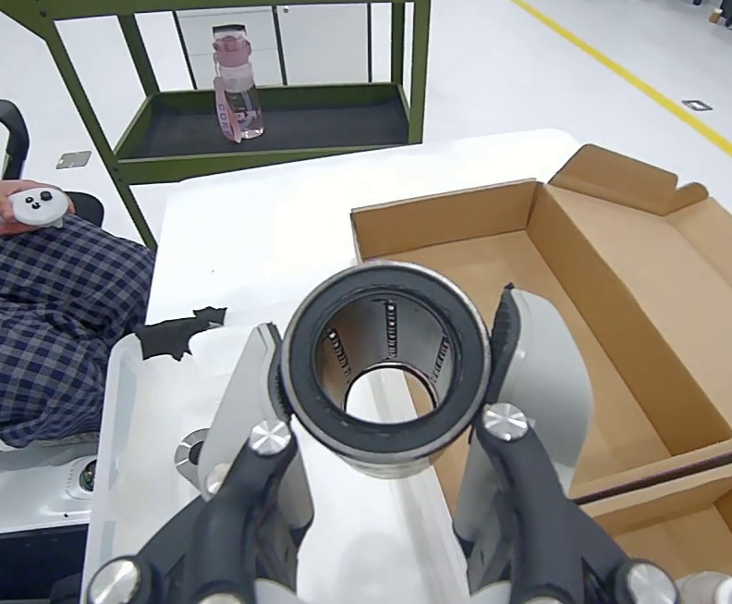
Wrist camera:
How much distance separates the camera from the surface at (x=241, y=568), in inches?

Maybe 2.6 inches.

Are the camera and the surface at (x=357, y=486) more than 20 inches apart?

no

Tell me the distance from the camera to the surface at (x=472, y=69). Report lengths in inches.

Looks like 89.8 inches.

Out of the surface at (x=76, y=276) and the surface at (x=344, y=241), which is closer in?

The surface at (x=344, y=241) is closest.

depth from camera for the surface at (x=639, y=450)
Report lengths in inches.

I'd estimate 12.8 inches.

Tell me how far into the scene the surface at (x=658, y=304) sits, measured from the camera. Report lengths in inches.

Maybe 13.8 inches.

